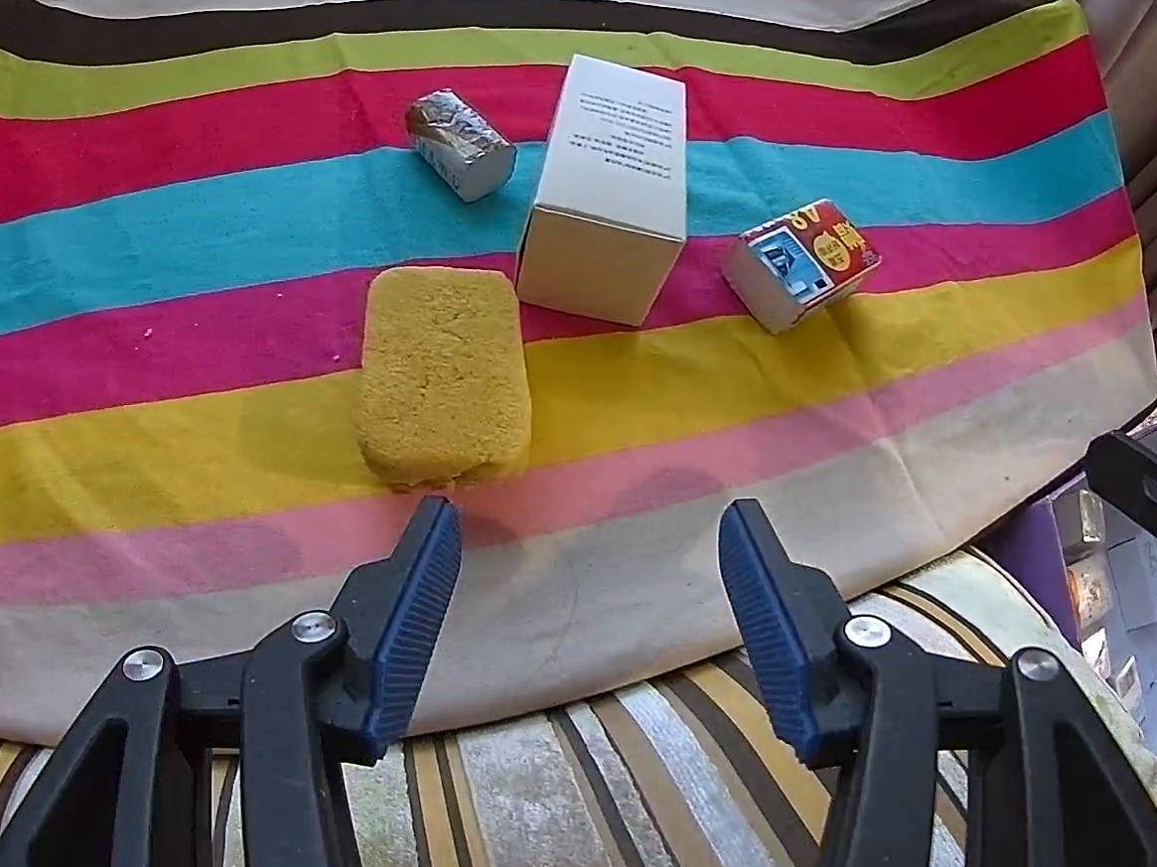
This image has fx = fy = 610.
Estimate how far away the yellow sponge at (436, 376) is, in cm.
17.6
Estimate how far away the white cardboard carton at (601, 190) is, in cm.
20.1
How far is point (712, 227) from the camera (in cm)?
27.2
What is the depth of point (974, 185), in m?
0.375
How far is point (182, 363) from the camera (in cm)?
18.1
